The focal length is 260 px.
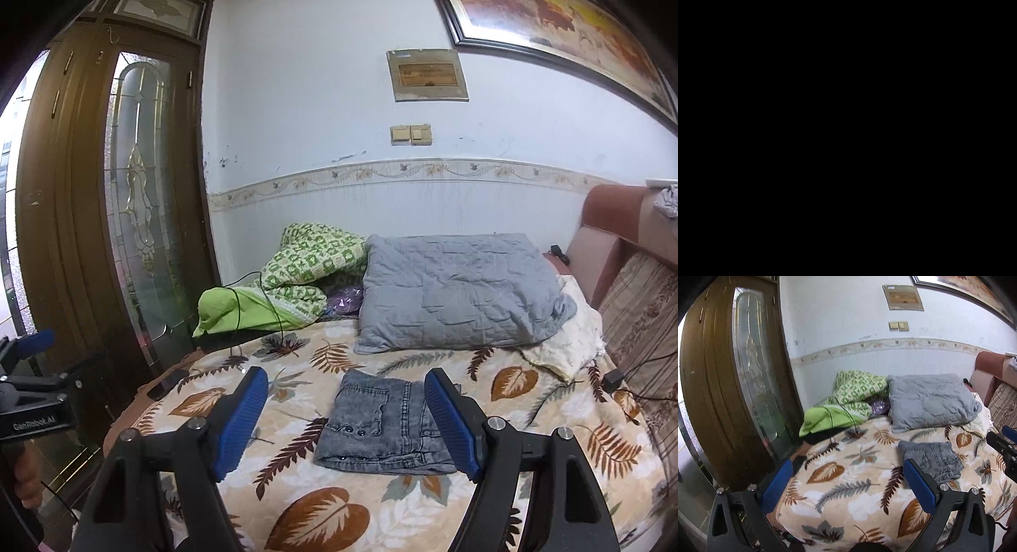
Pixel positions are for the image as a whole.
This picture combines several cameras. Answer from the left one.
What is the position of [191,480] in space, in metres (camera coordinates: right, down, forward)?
(-0.043, 0.051, 0.051)

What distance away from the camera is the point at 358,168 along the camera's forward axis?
3.356 feet

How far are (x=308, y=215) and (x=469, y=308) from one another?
2.705 feet

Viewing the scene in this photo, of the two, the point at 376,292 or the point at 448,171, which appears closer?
the point at 376,292

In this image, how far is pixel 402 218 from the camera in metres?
1.048

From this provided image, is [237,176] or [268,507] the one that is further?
[237,176]

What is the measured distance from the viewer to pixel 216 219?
1.237 m

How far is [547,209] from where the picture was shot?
0.832 metres

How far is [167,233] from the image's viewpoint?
3.198 feet

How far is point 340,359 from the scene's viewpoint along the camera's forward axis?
2.319 ft

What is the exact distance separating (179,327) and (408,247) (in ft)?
3.517

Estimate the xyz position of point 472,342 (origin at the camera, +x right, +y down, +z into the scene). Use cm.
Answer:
(34.9, 11.5, 64.1)

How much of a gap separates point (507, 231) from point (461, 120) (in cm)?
51.5

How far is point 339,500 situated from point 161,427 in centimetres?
42.8

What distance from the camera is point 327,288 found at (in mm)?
990

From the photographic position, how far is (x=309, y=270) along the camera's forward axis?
0.845 metres

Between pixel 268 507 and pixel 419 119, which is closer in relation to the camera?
pixel 268 507
